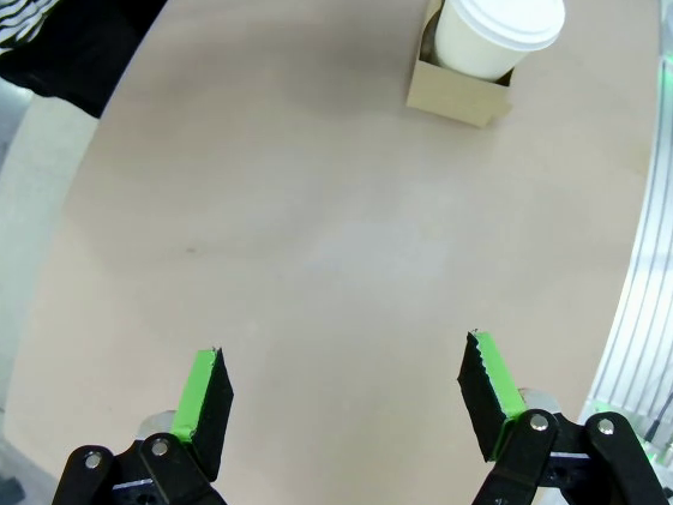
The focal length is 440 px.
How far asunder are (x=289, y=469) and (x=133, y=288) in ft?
0.795

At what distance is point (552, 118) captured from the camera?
16.34 inches

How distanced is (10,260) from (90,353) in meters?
1.413

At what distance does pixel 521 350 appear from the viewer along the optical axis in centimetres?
39.4

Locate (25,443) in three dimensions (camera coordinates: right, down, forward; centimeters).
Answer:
(-38.2, 23.8, 40.4)

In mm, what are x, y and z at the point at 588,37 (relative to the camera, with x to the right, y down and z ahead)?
(309, -260, 423)

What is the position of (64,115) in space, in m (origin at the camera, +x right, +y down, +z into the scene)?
(-1.065, -0.537, 1.416)

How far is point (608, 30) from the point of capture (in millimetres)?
423

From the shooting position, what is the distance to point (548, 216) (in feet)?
1.330

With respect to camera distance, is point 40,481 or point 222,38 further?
point 40,481

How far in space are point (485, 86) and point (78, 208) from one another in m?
0.437

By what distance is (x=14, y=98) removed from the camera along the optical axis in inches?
56.63

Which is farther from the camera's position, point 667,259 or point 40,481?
point 40,481

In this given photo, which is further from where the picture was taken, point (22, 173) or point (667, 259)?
point (22, 173)

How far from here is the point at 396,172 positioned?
41.6 centimetres

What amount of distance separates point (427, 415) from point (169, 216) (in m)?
0.323

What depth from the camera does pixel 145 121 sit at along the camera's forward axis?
0.433 metres

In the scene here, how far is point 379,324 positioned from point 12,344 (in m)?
1.669

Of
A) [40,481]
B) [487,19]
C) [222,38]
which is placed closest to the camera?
[487,19]

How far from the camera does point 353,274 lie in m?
0.408

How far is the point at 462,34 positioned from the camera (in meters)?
0.278

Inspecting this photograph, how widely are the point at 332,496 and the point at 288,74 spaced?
43.4 cm

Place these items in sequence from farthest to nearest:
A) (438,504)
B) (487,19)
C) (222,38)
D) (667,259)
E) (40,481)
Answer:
(40,481), (667,259), (222,38), (438,504), (487,19)
